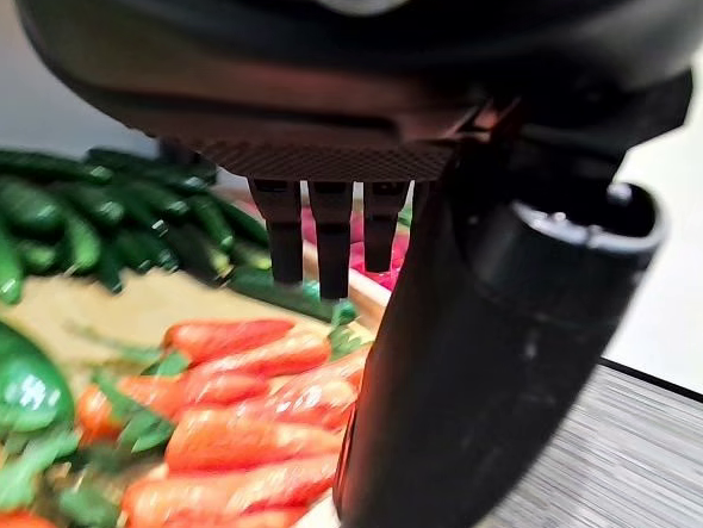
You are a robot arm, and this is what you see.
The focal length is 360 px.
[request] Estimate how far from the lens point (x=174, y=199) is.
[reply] 508 millimeters.
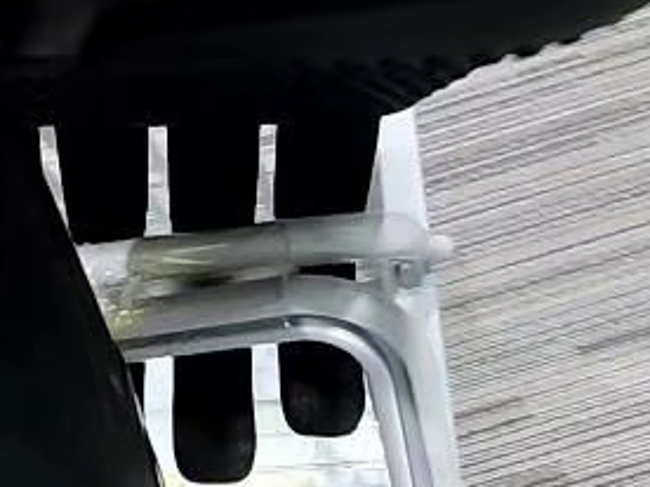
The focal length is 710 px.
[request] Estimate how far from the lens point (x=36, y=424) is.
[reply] 57 millimeters.
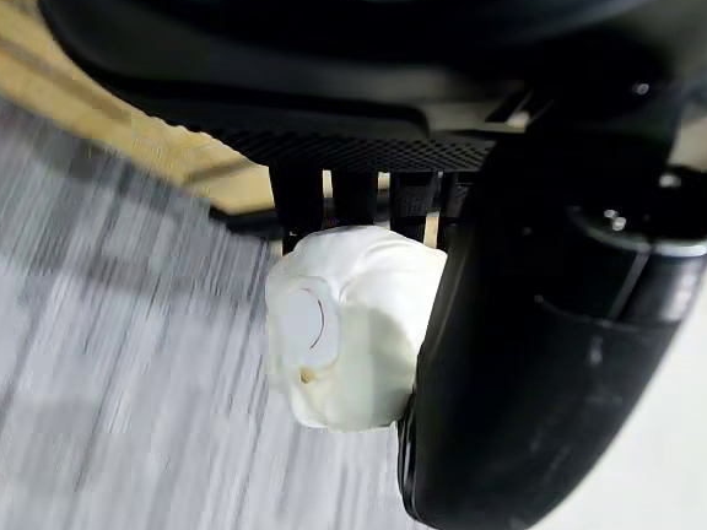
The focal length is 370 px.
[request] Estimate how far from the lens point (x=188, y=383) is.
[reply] 742 millimeters.
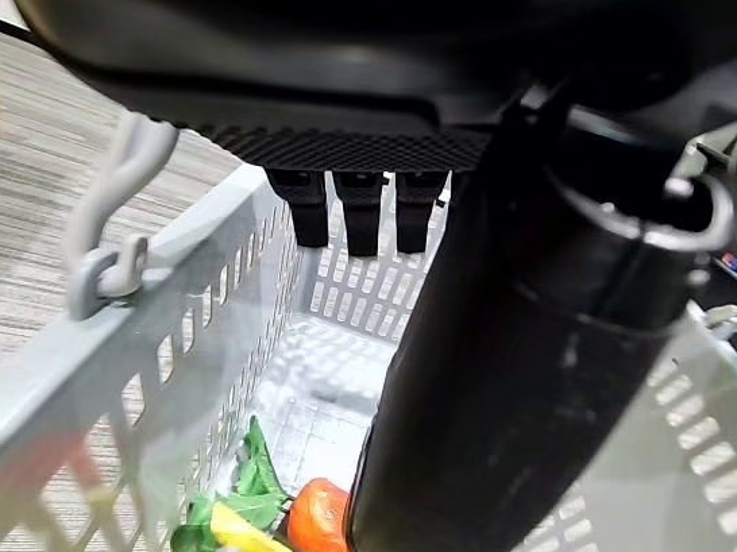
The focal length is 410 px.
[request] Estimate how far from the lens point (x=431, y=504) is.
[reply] 74 millimeters.
